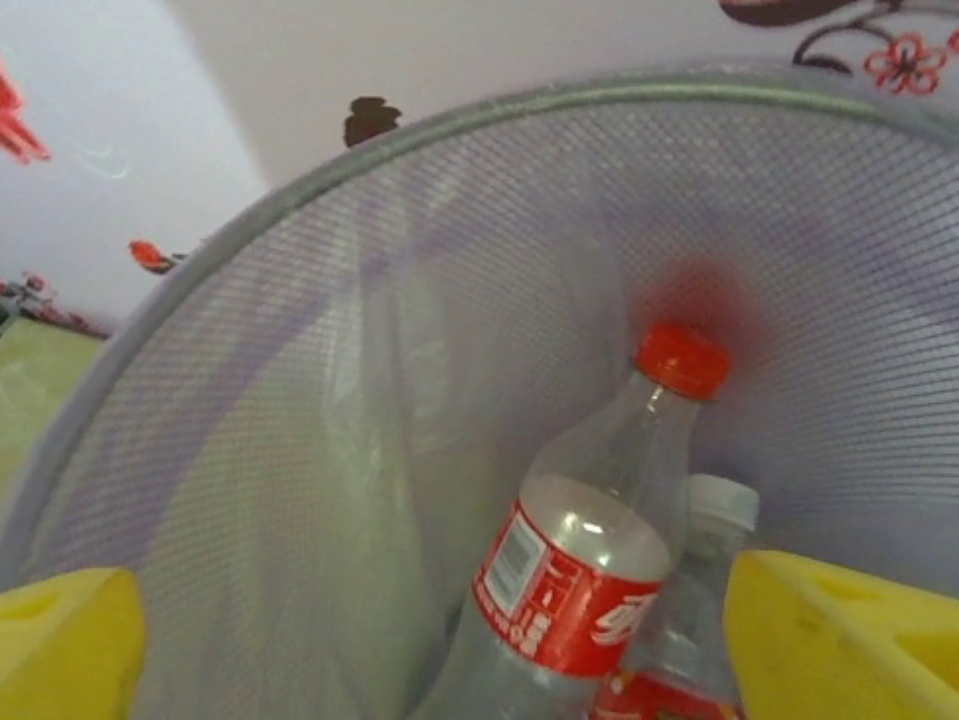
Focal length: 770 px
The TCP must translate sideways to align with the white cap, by 11.3 centimeters to the right.
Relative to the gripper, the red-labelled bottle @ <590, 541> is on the right.
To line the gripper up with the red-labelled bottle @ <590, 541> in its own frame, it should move 5.8 centimeters to the right and 11.8 centimeters down.
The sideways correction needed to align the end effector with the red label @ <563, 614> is 4.9 centimeters to the right.
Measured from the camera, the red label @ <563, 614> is 26.6 centimeters away.
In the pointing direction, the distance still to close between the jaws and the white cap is 16.1 centimeters.
